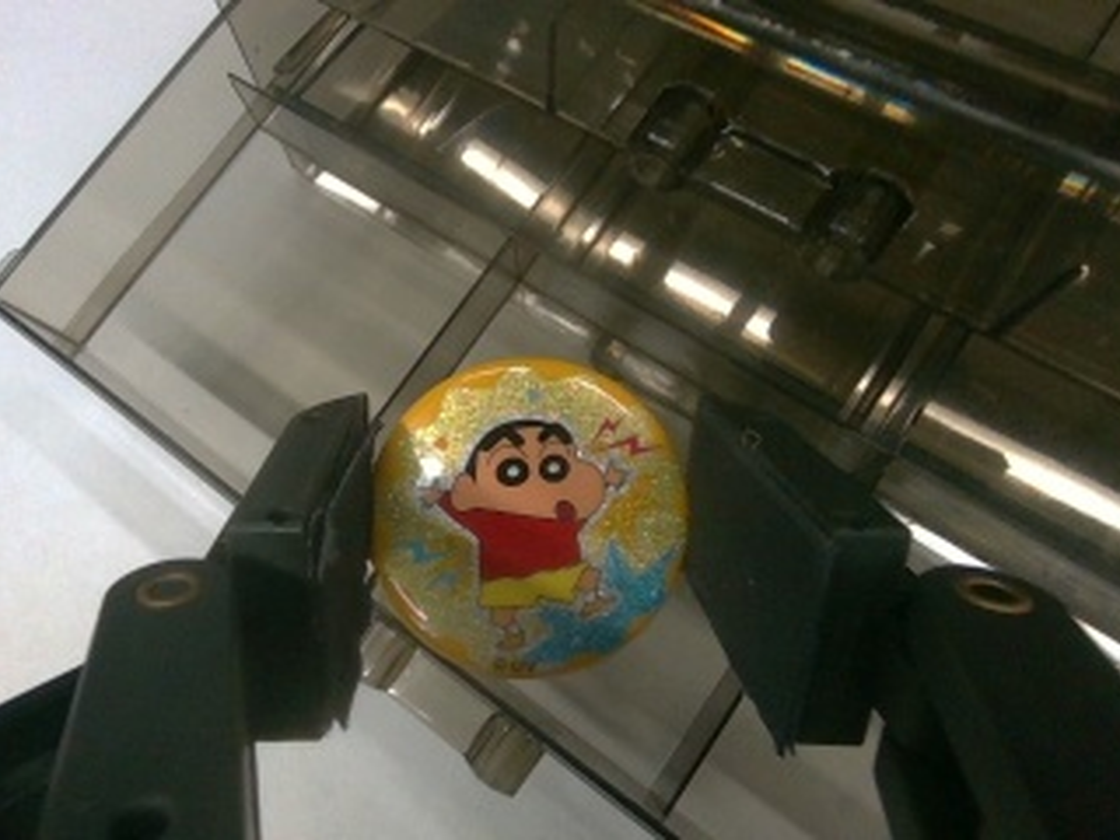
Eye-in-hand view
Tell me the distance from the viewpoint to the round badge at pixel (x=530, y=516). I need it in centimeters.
Roughly 8.5cm.
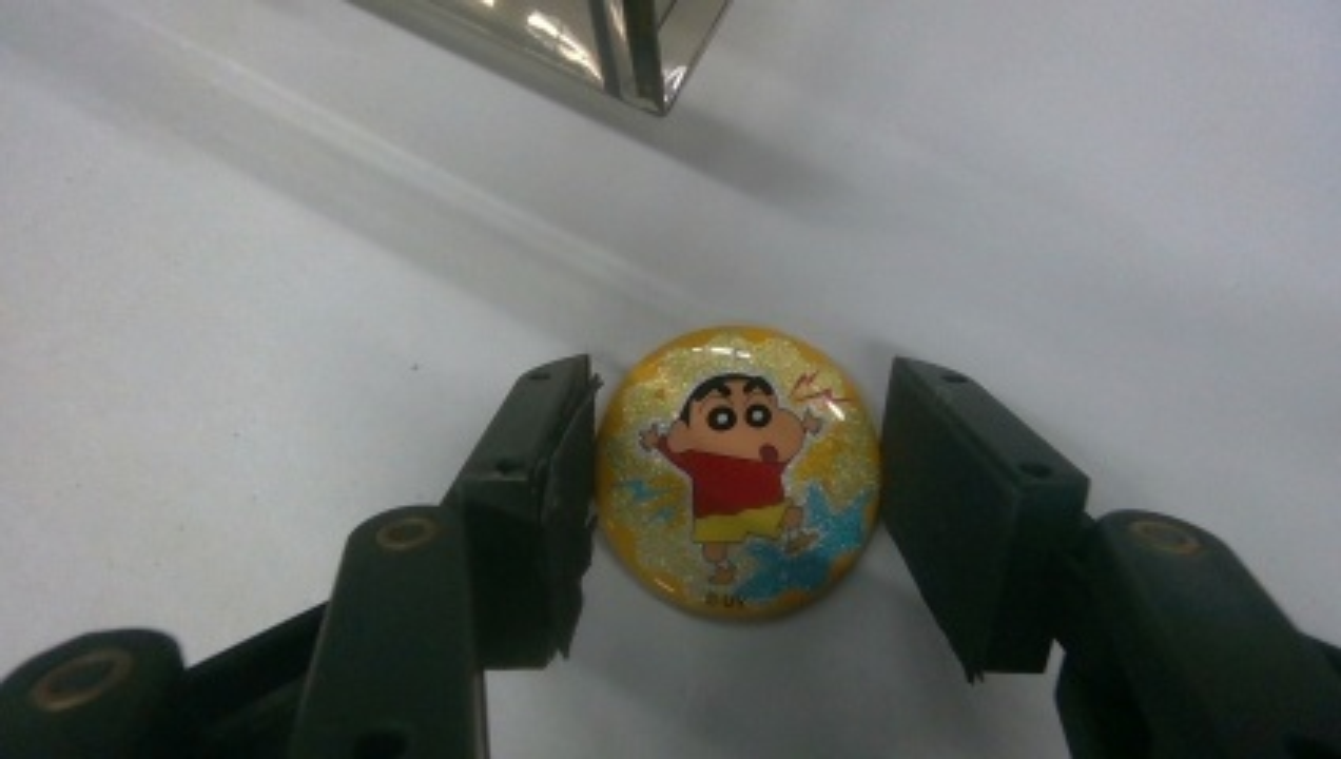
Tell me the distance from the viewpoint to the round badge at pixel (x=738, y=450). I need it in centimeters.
Roughly 8.9cm.
